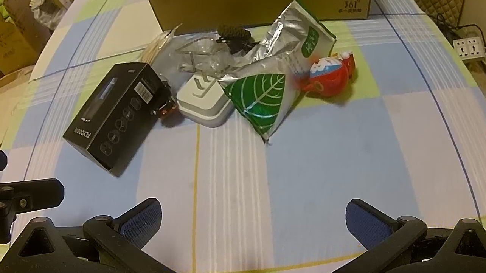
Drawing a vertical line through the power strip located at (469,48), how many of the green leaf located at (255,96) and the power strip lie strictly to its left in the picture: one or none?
One
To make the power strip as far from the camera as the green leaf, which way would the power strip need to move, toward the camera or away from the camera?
Toward the camera
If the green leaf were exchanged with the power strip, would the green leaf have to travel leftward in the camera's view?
No
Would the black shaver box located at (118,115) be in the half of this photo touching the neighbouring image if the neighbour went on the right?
No
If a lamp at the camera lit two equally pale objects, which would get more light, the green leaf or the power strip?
The green leaf
